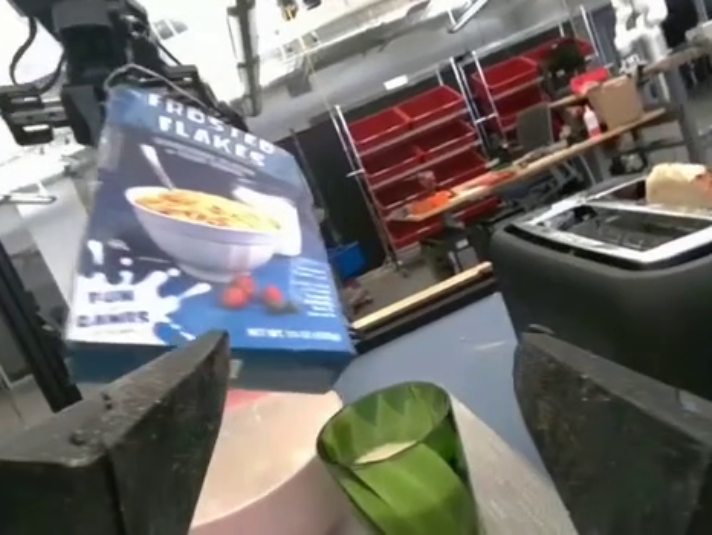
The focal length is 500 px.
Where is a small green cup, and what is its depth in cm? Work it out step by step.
Pixel: (404, 463)
Edge pixels: (338, 484), (463, 453)
Size in pixels = √((463 - 338)² + (484 - 453)²) = 129 px
Actual size ≈ 7.8 cm
Distance = focal length × actual size / size in pixels = 500 × 7.8 / 129 = 30.2 cm
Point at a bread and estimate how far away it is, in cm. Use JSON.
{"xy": [686, 185], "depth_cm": 25.3}
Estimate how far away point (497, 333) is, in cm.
62.7
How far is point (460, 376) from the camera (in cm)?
56.2
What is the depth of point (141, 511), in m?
0.067
